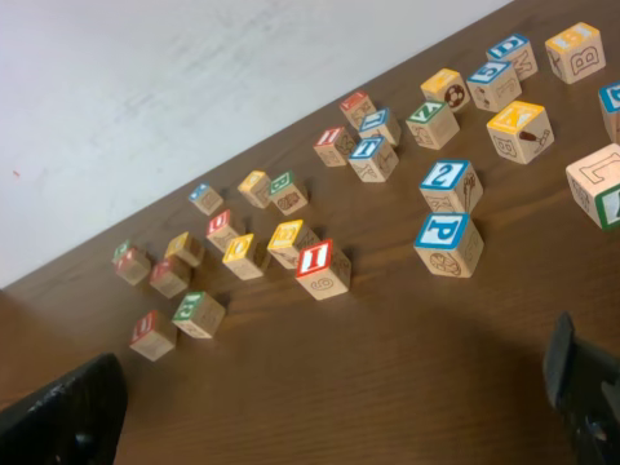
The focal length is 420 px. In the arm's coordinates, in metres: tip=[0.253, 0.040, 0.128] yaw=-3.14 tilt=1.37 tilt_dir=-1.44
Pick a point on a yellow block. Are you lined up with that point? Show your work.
Yellow block: at (521, 111)
Where the gripper would land if lowered vertically: below the image
Offset right in the image ≈ 0.098 m
Offset up in the image ≈ 0.238 m
Image right, in the arm's axes = (cos(yaw), sin(yaw)) = (cos(-3.14), sin(-3.14)) = (-1.000, -0.002)
Image up, in the arm's axes = (-sin(yaw), cos(yaw)) = (0.002, -1.000)
Move = offset right × image right + offset up × image up = 0.098 × (-1.000, -0.002) + 0.238 × (0.002, -1.000) = (-0.098, -0.238) m
Goal = tip + move = (0.253, 0.040) + (-0.098, -0.238) = (0.155, -0.198) m
Distance to move = √((-0.098)² + (-0.238)²) = 0.257 m
Lined up (within 0.02 m)? 0.257 ≥ 0.02, so no
